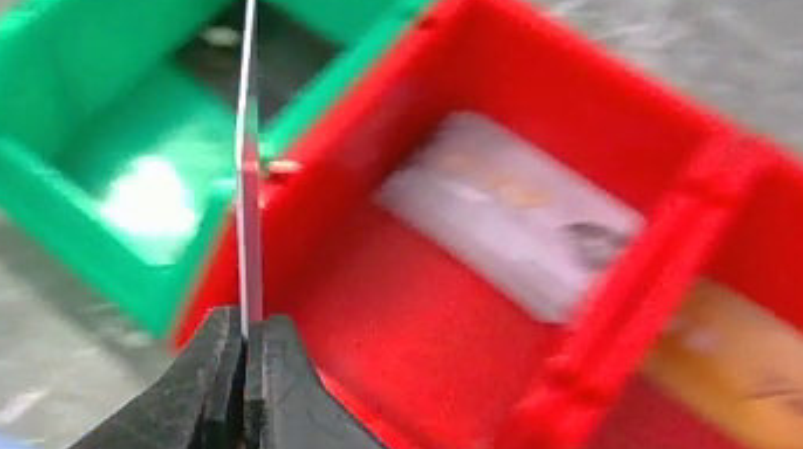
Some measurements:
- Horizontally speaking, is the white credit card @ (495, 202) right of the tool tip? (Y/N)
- Y
